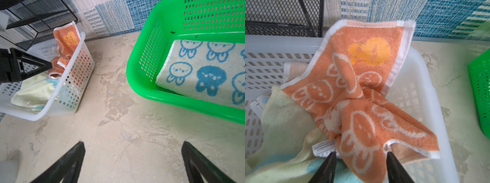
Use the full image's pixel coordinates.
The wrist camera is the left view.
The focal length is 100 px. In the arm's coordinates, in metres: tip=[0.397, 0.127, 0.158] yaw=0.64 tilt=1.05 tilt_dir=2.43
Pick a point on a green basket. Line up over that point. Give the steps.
Green basket: pixel (146, 47)
Spot straight below the gripper: (157, 152)
Offset right in the image ~ 0.015 m, after correcting for the viewing angle (in raw pixels, the point is left of the landing spot)
Offset up in the image ~ 0.188 m
Image right, in the arm's axes = (cos(yaw), sin(yaw)) = (cos(0.64), sin(0.64)) = (0.802, 0.597)
Image up, in the arm's axes = (-sin(yaw), cos(yaw)) = (-0.597, 0.802)
Move = offset right * image right + offset up * image up = 0.015 * (0.802, 0.597) + 0.188 * (-0.597, 0.802) = (-0.100, 0.160) m
New position = tip + move = (0.397, 0.127) + (-0.100, 0.160) = (0.297, 0.287) m
Length of the move = sqrt((-0.100)**2 + 0.160**2) = 0.189 m
Lined up to begin with (within 0.02 m)? 0.189 >= 0.02, so no
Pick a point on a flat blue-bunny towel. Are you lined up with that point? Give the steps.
Flat blue-bunny towel: pixel (226, 71)
Spot straight below the gripper: (157, 152)
Offset right in the image ~ 0.157 m
Offset up in the image ~ 0.127 m
Image right, in the arm's axes = (cos(yaw), sin(yaw)) = (cos(0.64), sin(0.64)) = (0.802, 0.597)
Image up, in the arm's axes = (-sin(yaw), cos(yaw)) = (-0.597, 0.802)
Move = offset right * image right + offset up * image up = 0.157 * (0.802, 0.597) + 0.127 * (-0.597, 0.802) = (0.050, 0.196) m
New position = tip + move = (0.397, 0.127) + (0.050, 0.196) = (0.447, 0.323) m
Length of the move = sqrt(0.050**2 + 0.196**2) = 0.202 m
Lined up (within 0.02 m)? 0.202 >= 0.02, so no
